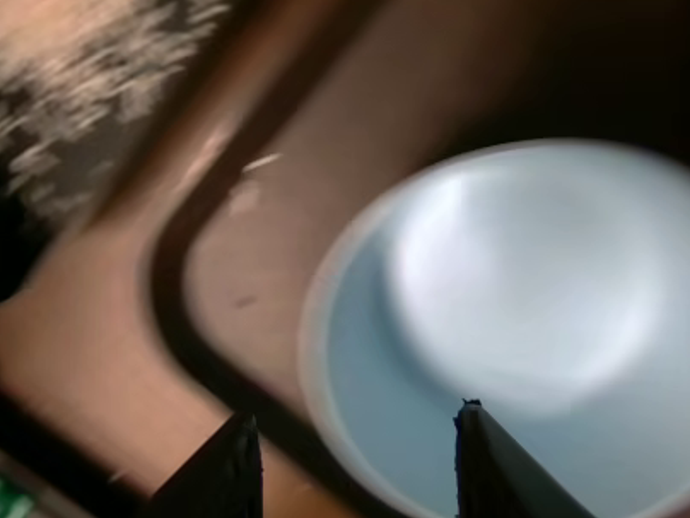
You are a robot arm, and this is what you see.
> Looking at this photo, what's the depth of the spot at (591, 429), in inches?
7.9 inches
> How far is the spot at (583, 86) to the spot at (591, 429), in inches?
4.7 inches
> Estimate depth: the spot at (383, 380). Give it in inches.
8.0 inches
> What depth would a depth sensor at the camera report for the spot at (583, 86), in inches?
6.5 inches
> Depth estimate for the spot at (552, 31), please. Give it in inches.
6.4 inches
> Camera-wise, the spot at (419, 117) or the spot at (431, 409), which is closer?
the spot at (419, 117)
